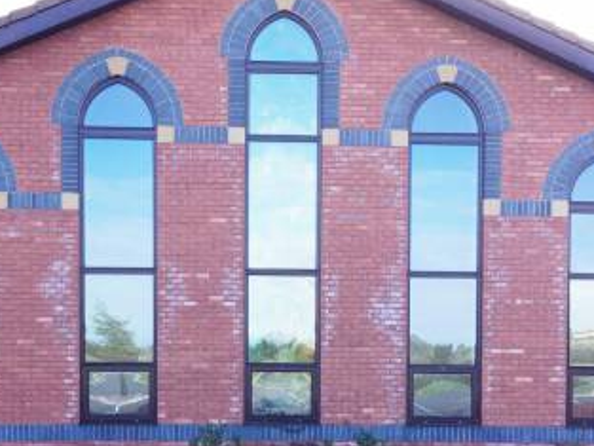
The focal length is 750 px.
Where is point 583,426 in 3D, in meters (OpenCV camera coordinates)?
(3.65, 2.59, 9.71)

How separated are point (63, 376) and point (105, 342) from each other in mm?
654

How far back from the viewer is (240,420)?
9.43 metres

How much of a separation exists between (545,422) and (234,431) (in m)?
3.95

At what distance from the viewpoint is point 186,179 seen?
9.36 metres

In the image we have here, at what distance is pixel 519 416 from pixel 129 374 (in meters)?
4.97

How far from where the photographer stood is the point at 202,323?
9.39 metres

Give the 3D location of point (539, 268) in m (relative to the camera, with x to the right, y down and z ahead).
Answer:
(3.07, 0.58, 9.62)

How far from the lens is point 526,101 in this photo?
9.63 m

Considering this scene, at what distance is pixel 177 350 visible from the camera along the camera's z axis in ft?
30.7

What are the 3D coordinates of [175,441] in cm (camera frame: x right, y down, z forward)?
(-153, 274, 936)

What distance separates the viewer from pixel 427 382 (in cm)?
967

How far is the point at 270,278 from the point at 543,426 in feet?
13.0

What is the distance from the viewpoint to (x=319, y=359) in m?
9.53

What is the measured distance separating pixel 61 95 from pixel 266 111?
8.41ft

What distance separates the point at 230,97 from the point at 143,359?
11.4ft

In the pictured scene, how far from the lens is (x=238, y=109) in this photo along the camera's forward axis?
371 inches

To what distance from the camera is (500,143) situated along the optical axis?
31.5ft
